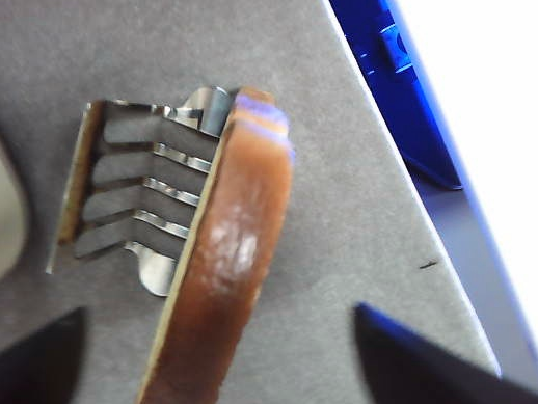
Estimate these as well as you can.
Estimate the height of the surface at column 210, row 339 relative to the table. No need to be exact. Its height is 14 centimetres.
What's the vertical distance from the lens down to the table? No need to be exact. It's 24 centimetres up.
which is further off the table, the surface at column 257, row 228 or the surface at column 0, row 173 The surface at column 257, row 228 is higher.
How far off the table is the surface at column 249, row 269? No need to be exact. It's 14 centimetres up.
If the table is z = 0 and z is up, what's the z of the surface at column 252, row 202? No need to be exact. It's 13 centimetres up.
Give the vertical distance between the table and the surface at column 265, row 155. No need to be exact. Its height is 13 centimetres.
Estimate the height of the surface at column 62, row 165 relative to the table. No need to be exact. Its height is 0 centimetres.
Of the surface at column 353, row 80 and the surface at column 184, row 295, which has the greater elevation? It's the surface at column 184, row 295.
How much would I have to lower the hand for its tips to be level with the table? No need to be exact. I'd estimate 13 centimetres.
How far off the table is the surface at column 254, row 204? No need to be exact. It's 13 centimetres up.
